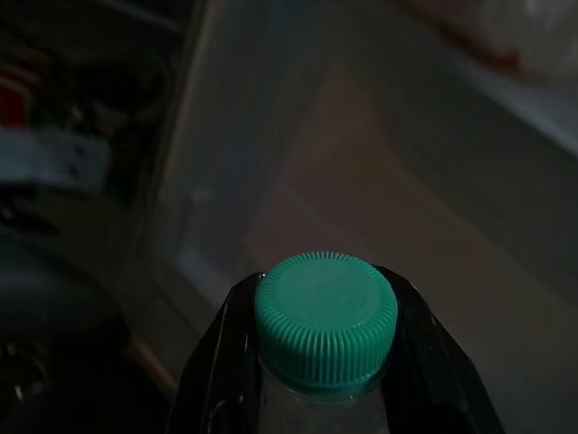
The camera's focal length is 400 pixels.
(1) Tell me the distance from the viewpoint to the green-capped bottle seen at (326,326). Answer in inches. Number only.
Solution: 2.7
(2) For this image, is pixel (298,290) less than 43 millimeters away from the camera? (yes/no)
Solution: no
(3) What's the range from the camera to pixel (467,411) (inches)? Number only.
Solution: 2.4
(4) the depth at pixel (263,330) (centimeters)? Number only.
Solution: 7.2
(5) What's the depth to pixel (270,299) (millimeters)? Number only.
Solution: 75
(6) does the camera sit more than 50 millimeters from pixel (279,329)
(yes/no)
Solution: yes
